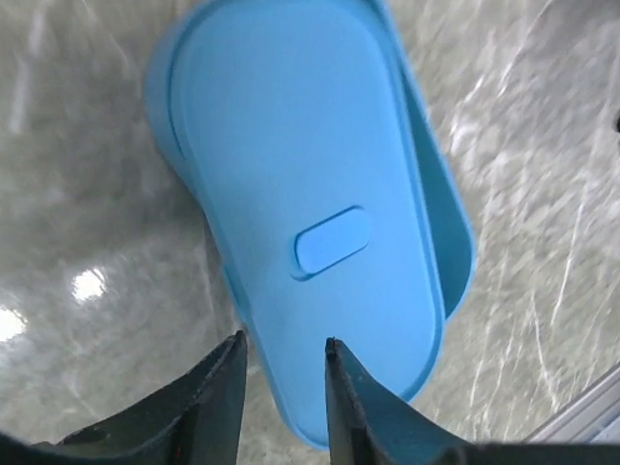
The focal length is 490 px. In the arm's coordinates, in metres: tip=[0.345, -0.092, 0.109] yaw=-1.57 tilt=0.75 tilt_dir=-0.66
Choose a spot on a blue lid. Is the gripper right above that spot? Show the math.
Blue lid: at (290, 130)
Spot straight below the gripper: (228, 302)
Gap right in the image ≈ 0.027 m
Gap up in the image ≈ 0.063 m
Image right, in the arm's axes = (cos(yaw), sin(yaw)) = (cos(-1.57), sin(-1.57)) = (0.001, -1.000)
Image up, in the arm's axes = (-sin(yaw), cos(yaw)) = (1.000, 0.001)
Move = gap right · image right + gap up · image up = 0.027 · (0.001, -1.000) + 0.063 · (1.000, 0.001) = (0.063, -0.027) m
Target = tip + move = (0.345, -0.092) + (0.063, -0.027) = (0.408, -0.119) m
Distance to move = √(0.063² + (-0.027)²) = 0.069 m
Lined up (within 0.02 m)? 0.069 ≥ 0.02, so no
